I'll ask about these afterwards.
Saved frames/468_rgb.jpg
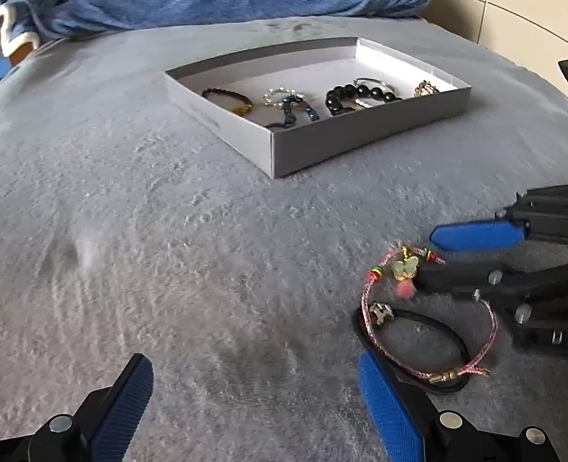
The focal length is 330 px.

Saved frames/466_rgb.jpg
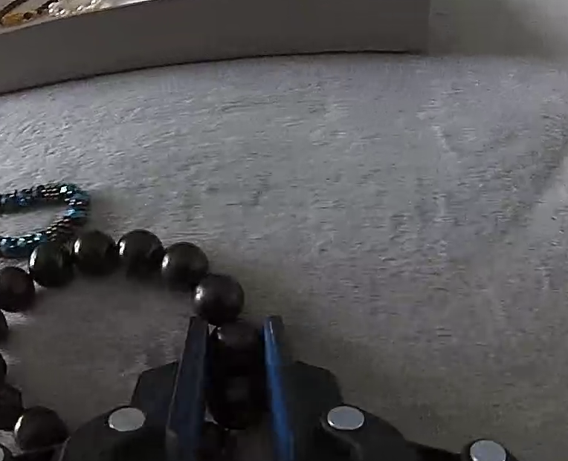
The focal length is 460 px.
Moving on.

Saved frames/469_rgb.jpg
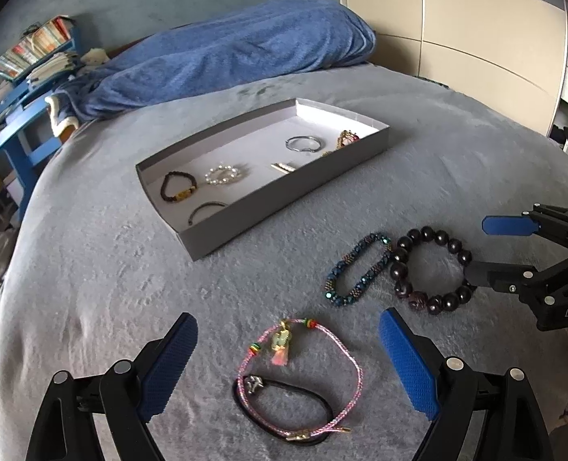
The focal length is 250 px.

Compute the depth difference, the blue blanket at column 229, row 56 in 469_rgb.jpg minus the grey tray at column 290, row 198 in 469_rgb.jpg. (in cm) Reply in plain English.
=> Looks like 52.5cm.
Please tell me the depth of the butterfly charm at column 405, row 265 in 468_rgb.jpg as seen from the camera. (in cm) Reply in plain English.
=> 16.4cm from the camera.
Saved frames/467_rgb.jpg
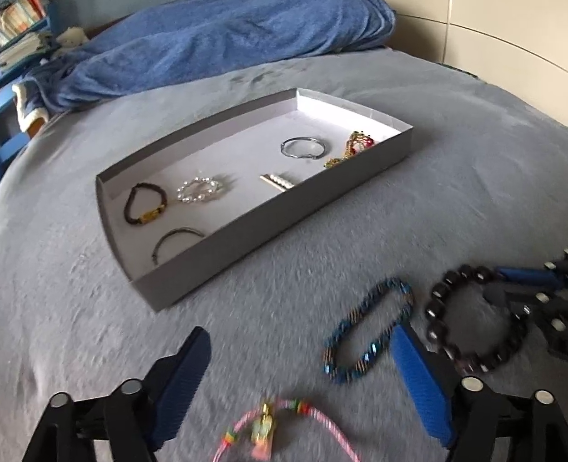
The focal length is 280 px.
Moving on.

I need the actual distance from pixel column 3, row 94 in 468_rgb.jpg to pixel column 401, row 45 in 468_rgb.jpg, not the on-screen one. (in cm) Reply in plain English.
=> Estimated: 76.6cm.
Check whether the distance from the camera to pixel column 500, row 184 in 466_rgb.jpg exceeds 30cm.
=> Nope
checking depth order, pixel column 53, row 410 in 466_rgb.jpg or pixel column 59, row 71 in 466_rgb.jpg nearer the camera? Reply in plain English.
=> Pixel column 53, row 410 in 466_rgb.jpg, it seems.
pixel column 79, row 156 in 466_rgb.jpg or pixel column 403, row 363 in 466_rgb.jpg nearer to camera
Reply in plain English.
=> Pixel column 403, row 363 in 466_rgb.jpg is nearer.
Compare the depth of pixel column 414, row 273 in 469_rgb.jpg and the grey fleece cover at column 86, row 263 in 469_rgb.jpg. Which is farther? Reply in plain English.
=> The grey fleece cover at column 86, row 263 in 469_rgb.jpg is farther.
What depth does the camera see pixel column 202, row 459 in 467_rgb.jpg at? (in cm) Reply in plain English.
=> 10.3cm.
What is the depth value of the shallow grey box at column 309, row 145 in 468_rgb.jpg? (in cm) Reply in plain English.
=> Somewhere near 21.3cm.
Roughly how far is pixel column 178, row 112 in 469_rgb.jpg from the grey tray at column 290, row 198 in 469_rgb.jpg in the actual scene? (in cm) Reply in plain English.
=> approx 52.2cm
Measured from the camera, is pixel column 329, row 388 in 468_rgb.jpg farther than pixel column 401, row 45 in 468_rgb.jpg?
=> Nope
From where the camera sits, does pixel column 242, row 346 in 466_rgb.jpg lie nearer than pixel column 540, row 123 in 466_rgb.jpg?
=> Yep
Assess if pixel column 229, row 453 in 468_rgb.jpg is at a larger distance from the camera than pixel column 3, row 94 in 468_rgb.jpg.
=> Nope
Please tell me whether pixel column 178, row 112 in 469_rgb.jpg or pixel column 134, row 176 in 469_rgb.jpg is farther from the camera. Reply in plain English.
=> Pixel column 178, row 112 in 469_rgb.jpg lies farther out.
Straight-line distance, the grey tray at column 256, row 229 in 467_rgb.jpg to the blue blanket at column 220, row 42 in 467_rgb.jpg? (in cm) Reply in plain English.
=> Close to 84.4cm.
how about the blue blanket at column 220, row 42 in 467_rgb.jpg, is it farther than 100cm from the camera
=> Nope
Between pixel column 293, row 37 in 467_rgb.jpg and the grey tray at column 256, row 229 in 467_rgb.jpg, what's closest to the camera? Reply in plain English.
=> The grey tray at column 256, row 229 in 467_rgb.jpg is closer to the camera.
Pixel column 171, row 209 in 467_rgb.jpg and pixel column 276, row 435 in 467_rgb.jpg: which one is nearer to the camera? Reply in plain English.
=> Looks like pixel column 276, row 435 in 467_rgb.jpg.
